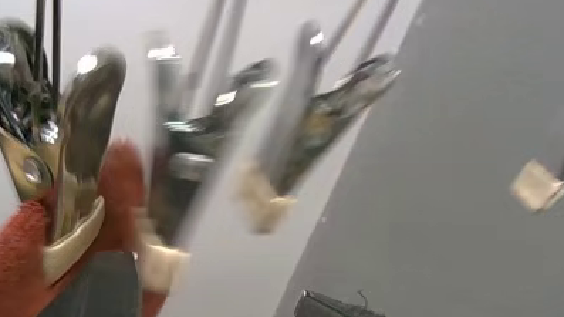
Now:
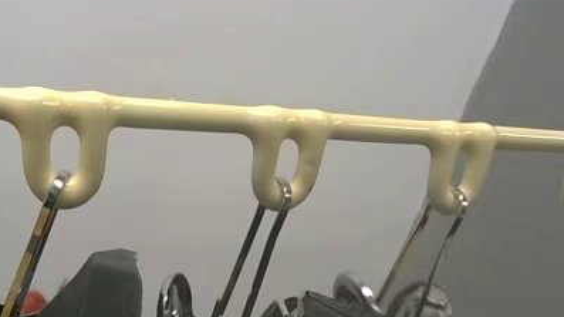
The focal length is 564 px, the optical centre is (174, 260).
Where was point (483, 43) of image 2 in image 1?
out of view
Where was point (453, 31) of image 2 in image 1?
out of view
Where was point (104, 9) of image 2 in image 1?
out of view
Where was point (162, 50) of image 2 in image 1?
out of view
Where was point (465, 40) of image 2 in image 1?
out of view
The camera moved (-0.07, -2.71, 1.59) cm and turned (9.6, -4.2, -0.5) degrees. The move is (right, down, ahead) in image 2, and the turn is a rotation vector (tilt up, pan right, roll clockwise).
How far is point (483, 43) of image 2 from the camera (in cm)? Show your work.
In image 1: out of view, so can't triangulate
Depth by eye ≈ 77.1 cm
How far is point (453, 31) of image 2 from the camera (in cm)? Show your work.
In image 1: out of view, so can't triangulate
Depth by eye ≈ 75.3 cm
